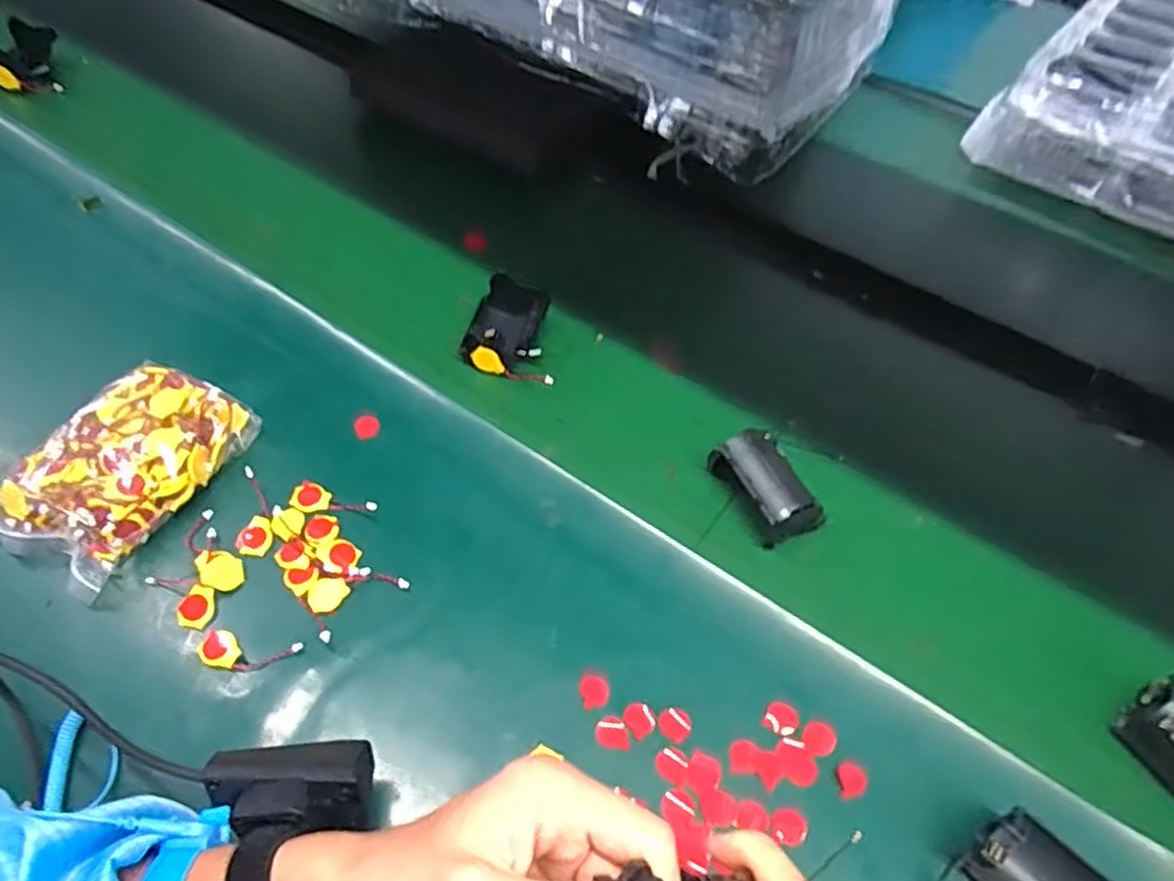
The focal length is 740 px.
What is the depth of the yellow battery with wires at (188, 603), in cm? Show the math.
Opposite edges: (146, 578), (212, 621)
Physical span ≈ 4.6 cm
Span in pixels = √((212 − 146)² + (621 − 578)²) = 79 px
Depth = focal length × physical span ÷ span in pixels = 740 × 4.6 ÷ 79 = 43.1 cm
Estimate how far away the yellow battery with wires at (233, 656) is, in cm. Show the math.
Opposite edges: (202, 635), (302, 651)
Physical span ≈ 5.5 cm
Span in pixels = √((302 − 202)² + (651 − 635)²) = 101 px
Depth = focal length × physical span ÷ span in pixels = 740 × 5.5 ÷ 101 = 40.3 cm
